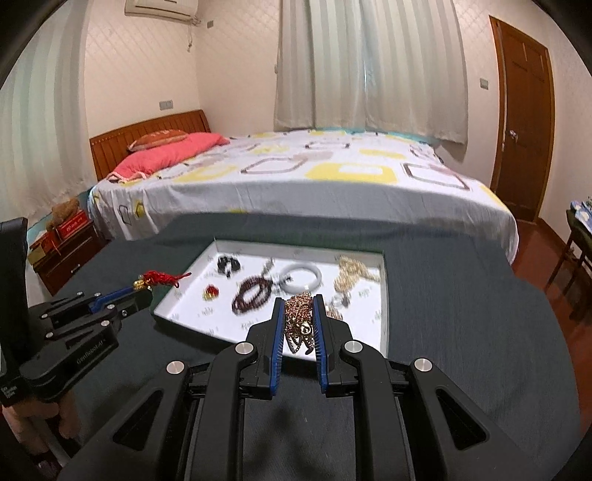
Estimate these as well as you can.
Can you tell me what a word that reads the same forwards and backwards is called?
A word that reads the same both ways is called a palindrome.

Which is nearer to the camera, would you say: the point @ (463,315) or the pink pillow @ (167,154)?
the point @ (463,315)

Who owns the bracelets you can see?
The photo can't tell me that.

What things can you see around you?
I can see a white board or tray holding beaded bracelets and small trinkets, a dark-covered surface, robot arms and grippers, a bed with pillows, curtains, a wooden door, a stool and an air conditioner.

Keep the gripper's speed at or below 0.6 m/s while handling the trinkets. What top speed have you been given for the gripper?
My gripper's speed limit is 0.6 m/s.

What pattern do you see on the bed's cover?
It is white with yellow and dark-outlined rounded rectangular shapes.

